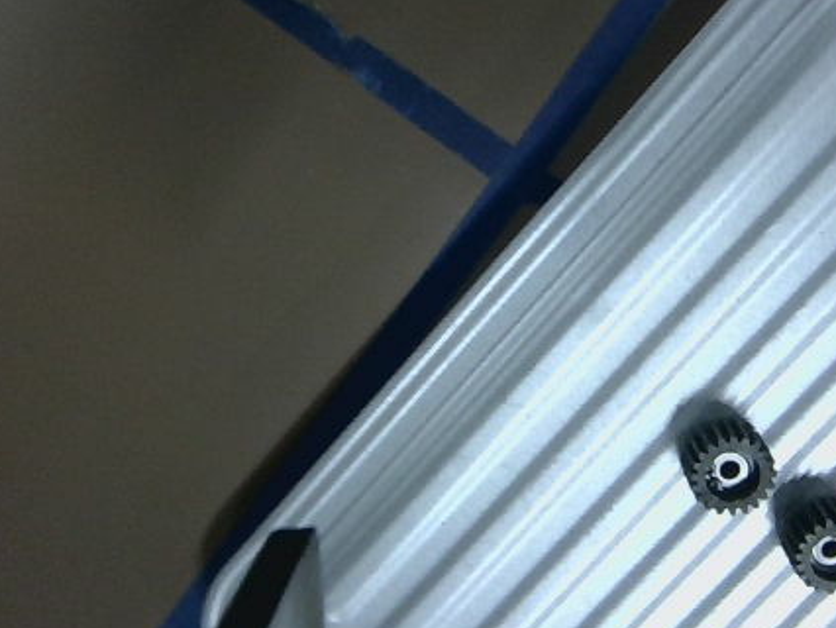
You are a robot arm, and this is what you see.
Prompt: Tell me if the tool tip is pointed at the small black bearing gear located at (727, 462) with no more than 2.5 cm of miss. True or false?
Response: false

